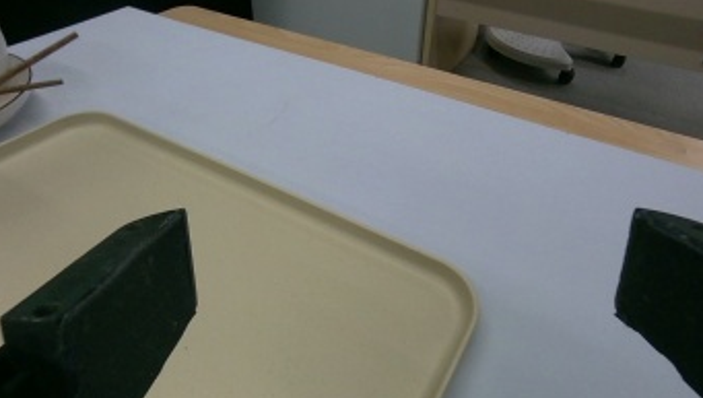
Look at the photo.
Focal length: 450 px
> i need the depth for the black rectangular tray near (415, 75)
I can't find the black rectangular tray in this picture.
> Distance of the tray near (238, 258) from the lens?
0.280m
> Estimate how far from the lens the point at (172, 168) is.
0.349m
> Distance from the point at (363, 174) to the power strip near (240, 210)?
This image doesn't seem to have a power strip in it.
